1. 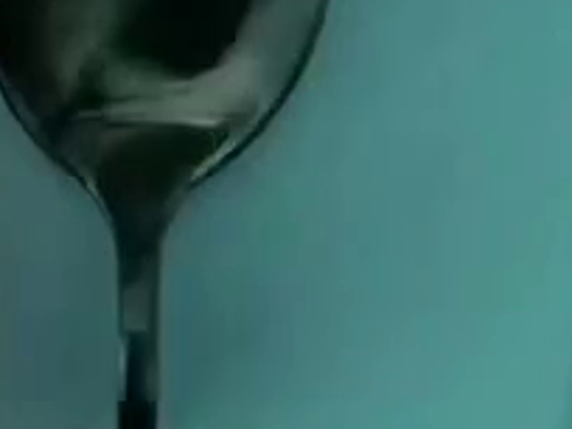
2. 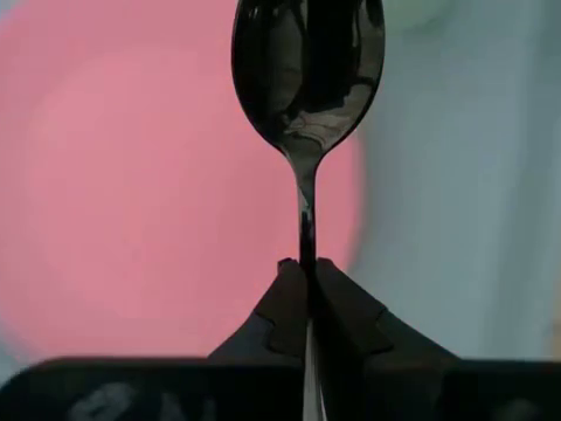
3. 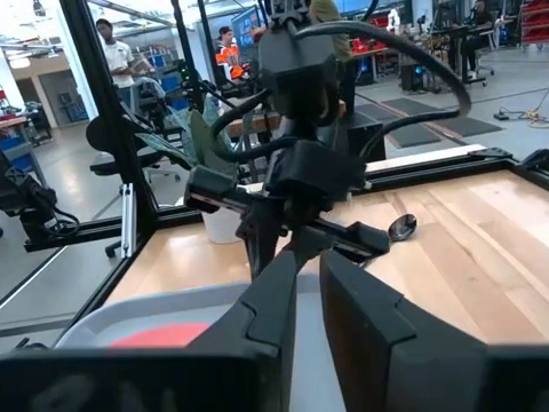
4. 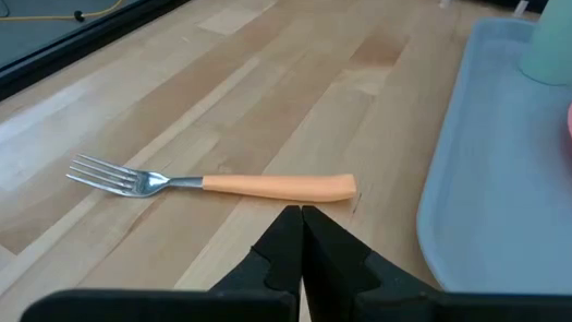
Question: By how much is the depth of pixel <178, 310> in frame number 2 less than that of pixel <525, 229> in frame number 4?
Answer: 37mm

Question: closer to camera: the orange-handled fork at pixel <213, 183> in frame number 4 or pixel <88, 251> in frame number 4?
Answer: Pixel <88, 251> in frame number 4

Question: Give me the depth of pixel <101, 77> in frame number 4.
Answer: 326mm

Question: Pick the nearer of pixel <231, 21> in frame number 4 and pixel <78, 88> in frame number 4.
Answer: Pixel <78, 88> in frame number 4

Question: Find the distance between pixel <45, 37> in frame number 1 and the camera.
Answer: 92mm

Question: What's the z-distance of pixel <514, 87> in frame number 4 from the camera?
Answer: 385mm

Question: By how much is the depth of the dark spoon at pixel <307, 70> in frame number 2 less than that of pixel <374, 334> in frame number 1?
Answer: 28mm

